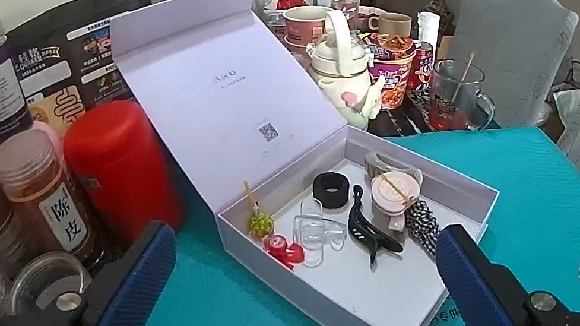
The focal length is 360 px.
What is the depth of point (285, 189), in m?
0.42
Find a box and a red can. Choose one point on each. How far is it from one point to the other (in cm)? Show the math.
Box: pixel (230, 101), depth ≈ 42.2 cm
Red can: pixel (421, 69), depth ≈ 68.1 cm
Gap in the image plane ≈ 32.8 cm
Depth gap = 68.1 - 42.2 = 25.9 cm
Total distance = sqrt(gap in the image plane^2 + depth gap^2) = sqrt(32.8^2 + 25.9^2) = 41.8 cm
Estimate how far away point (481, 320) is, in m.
0.07
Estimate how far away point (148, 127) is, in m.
0.36
